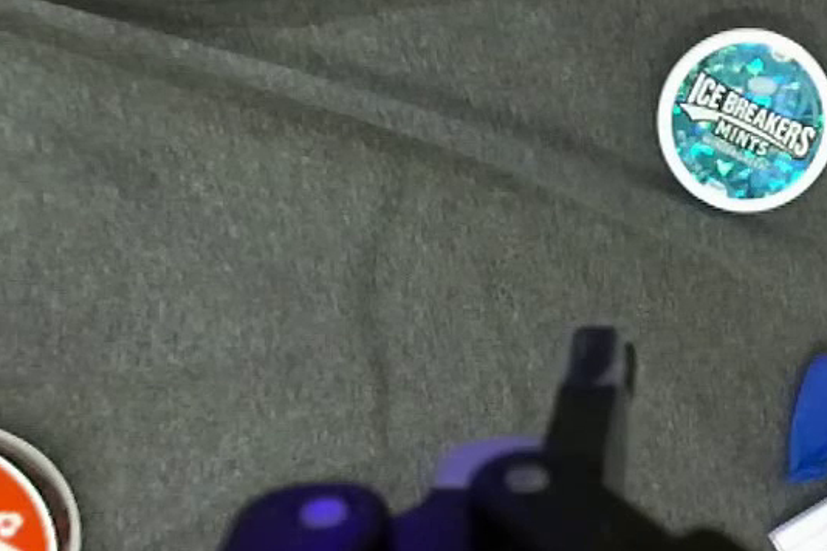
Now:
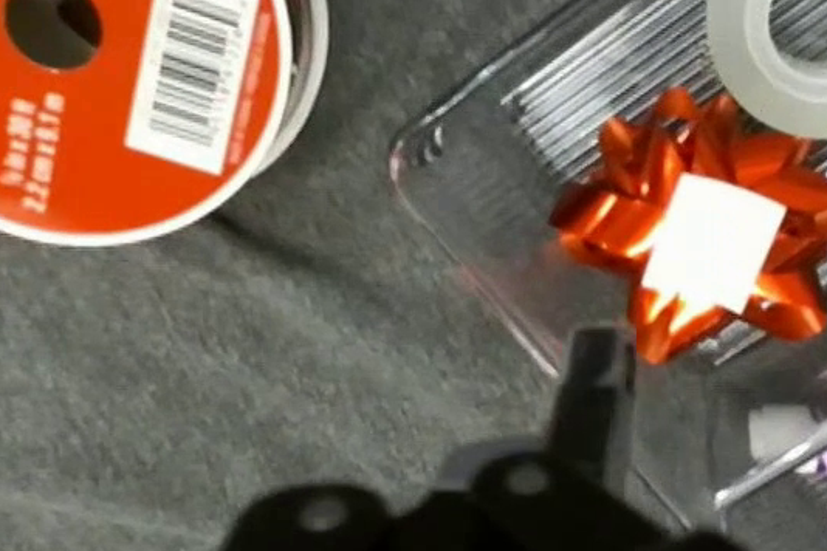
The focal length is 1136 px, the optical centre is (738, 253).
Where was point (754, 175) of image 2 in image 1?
out of view
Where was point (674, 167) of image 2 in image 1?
out of view
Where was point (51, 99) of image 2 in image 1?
out of view
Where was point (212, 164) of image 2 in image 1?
out of view
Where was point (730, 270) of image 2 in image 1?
out of view
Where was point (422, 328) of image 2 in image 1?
out of view
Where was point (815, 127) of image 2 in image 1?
out of view
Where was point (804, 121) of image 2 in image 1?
out of view
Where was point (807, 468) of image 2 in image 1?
out of view
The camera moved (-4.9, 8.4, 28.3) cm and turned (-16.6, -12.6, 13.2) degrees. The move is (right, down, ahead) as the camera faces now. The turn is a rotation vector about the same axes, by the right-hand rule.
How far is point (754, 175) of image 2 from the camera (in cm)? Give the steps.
In image 1: out of view, so can't triangulate
Depth by eye ≈ 25.7 cm
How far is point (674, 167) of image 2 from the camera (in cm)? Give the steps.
In image 1: out of view, so can't triangulate
Depth by eye ≈ 25.3 cm
